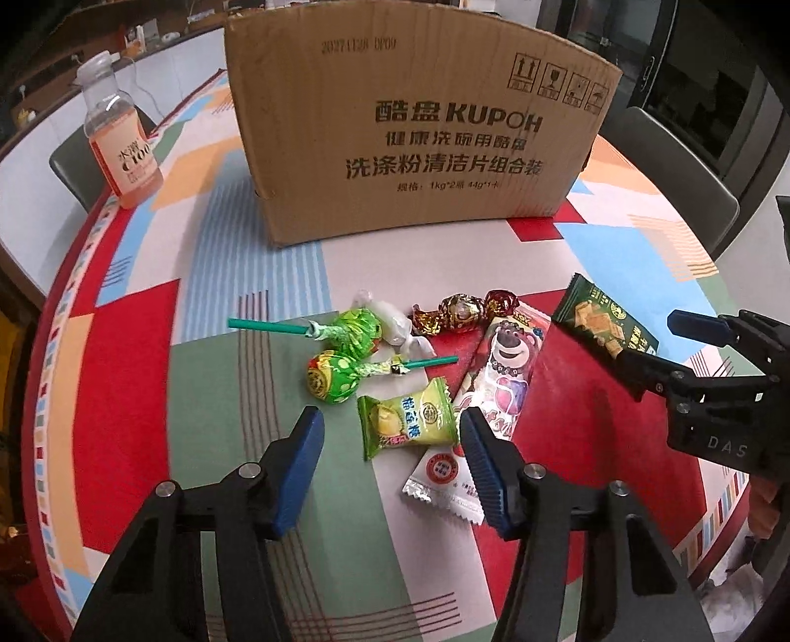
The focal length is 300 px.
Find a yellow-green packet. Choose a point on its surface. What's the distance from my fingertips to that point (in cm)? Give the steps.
Where the fingertips would meet: at (390, 415), depth ≈ 13.1 cm
Yellow-green packet: at (420, 418), depth ≈ 12.6 cm
Ahead = object depth − fingertip depth = 12.6 − 13.1 = -0.5 cm
Right of the fingertips ≈ 1.3 cm
Down from the fingertips ≈ 0.0 cm
Total distance = √(ahead² + right² + down²) = √((-0.5)² + 1.3² + 0.0²) = 1.4 cm
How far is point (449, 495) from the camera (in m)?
0.120
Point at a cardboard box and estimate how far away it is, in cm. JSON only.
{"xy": [379, 114], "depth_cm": 12.1}
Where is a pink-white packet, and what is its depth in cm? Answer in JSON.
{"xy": [494, 384], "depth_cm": 13.9}
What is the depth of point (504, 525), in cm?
6.3
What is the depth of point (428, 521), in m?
0.119
